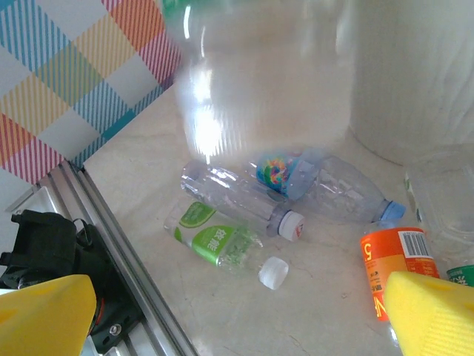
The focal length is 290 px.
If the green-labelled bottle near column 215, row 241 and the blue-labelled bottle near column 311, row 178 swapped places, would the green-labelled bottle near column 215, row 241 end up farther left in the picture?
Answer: no
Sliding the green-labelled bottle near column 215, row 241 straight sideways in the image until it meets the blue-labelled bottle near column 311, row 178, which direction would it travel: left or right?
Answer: right
